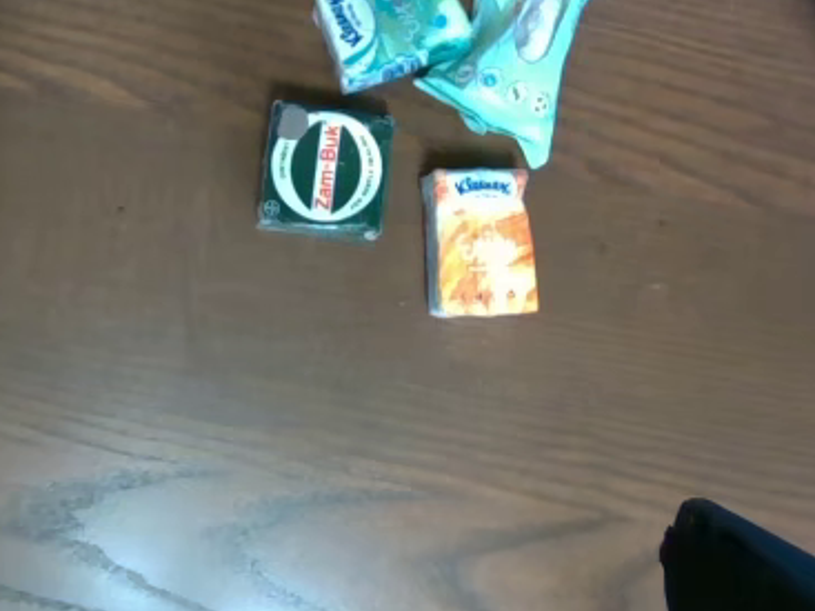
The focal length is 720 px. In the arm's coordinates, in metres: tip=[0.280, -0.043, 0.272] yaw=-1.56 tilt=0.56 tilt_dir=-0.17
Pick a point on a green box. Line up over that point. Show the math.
Green box: pixel (331, 143)
Going straight down, the gripper lands at: (246, 403)
Error right in the image ≈ 0.039 m
Error up in the image ≈ 0.132 m
Image right, in the arm's axes = (cos(yaw), sin(yaw)) = (cos(-1.56), sin(-1.56)) = (0.011, -1.000)
Image up, in the arm's axes = (-sin(yaw), cos(yaw)) = (1.000, 0.011)
Move = error right × image right + error up × image up = 0.039 × (0.011, -1.000) + 0.132 × (1.000, 0.011) = (0.132, -0.038) m
New position = tip + move = (0.280, -0.043) + (0.132, -0.038) = (0.412, -0.081) m
Distance to move = √(0.132² + (-0.038)²) = 0.137 m
Lined up before moving (within 0.02 m)? 0.137 ≥ 0.02, so no
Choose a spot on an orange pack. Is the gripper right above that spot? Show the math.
Orange pack: pixel (478, 227)
Going straight down, the gripper lands at: (246, 403)
Error right in the image ≈ 0.111 m
Error up in the image ≈ 0.089 m
Image right, in the arm's axes = (cos(yaw), sin(yaw)) = (cos(-1.56), sin(-1.56)) = (0.011, -1.000)
Image up, in the arm's axes = (-sin(yaw), cos(yaw)) = (1.000, 0.011)
Move = error right × image right + error up × image up = 0.111 × (0.011, -1.000) + 0.089 × (1.000, 0.011) = (0.090, -0.110) m
New position = tip + move = (0.280, -0.043) + (0.090, -0.110) = (0.370, -0.153) m
Distance to move = √(0.090² + (-0.110)²) = 0.142 m
Lined up (within 0.02 m)? 0.142 ≥ 0.02, so no
